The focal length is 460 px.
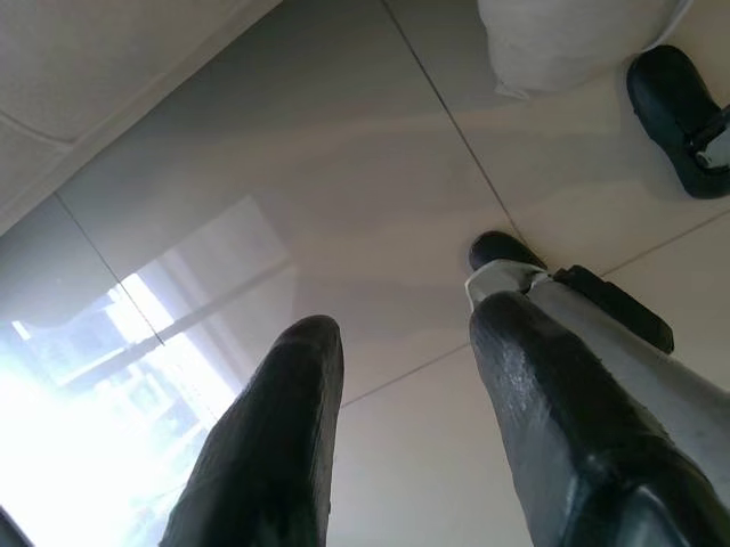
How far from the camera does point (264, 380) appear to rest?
0.233 ft

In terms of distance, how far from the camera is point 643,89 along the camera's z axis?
22.36 inches

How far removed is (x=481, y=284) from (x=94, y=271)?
2.356ft

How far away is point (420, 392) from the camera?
702mm

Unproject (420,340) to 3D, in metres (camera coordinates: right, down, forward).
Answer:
(0.081, 0.095, 0.683)

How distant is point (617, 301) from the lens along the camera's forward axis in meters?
0.25

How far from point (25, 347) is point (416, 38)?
86.4cm

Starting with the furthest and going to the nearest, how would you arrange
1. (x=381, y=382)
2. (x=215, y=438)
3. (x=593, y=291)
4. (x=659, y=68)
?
(x=381, y=382)
(x=659, y=68)
(x=593, y=291)
(x=215, y=438)

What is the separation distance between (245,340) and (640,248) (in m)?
0.60

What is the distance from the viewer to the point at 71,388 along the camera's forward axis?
83.4 cm

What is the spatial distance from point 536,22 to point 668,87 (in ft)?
1.08

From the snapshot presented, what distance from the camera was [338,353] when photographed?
0.305 feet

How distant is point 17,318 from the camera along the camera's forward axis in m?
0.84

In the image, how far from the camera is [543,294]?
0.880ft

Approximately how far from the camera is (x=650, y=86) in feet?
1.84

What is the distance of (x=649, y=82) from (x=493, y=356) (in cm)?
63.3

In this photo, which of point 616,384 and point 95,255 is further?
point 95,255

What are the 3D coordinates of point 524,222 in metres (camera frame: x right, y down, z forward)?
(0.220, -0.075, 0.633)

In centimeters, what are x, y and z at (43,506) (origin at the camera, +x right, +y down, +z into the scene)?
(-64.6, 46.1, 90.7)

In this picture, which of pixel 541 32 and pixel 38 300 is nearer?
pixel 541 32

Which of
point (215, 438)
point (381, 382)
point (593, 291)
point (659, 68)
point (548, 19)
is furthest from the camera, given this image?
point (381, 382)

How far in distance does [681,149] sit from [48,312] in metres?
1.03

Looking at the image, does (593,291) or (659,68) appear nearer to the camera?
(593,291)
